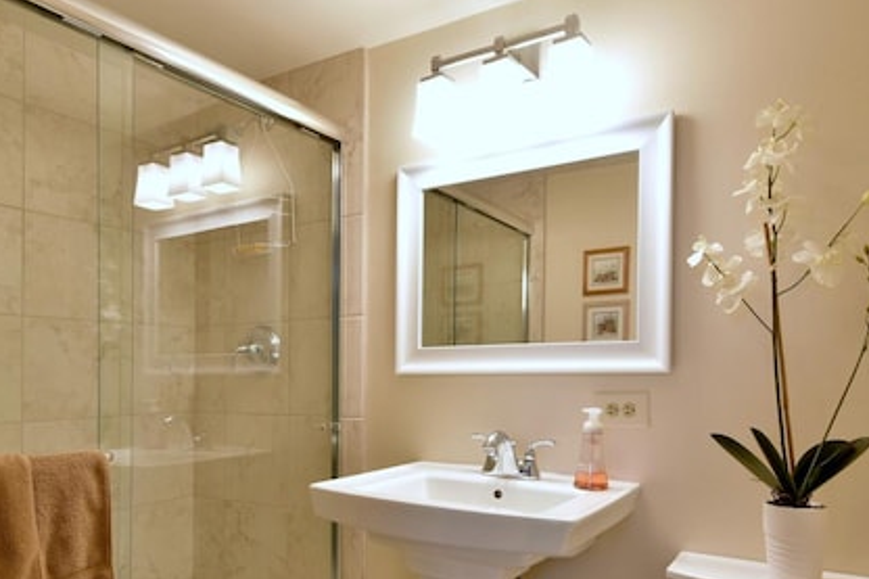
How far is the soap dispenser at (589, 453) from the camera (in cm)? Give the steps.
Edges: (591, 406), (591, 491)
Actual span ≈ 20.2 cm
Span in pixels = 491 − 406 = 85 px
Focal length ≈ 610 px
Distance from the camera = focal length × actual span / span in pixels = 610 × 20.2 / 85 = 145.0 cm
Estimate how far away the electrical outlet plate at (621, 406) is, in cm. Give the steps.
Edges: (593, 403), (650, 403)
Actual span ≈ 13.7 cm
Span in pixels = 650 − 593 = 57 px
Distance from the camera = focal length × actual span / span in pixels = 610 × 13.7 / 57 = 146.6 cm
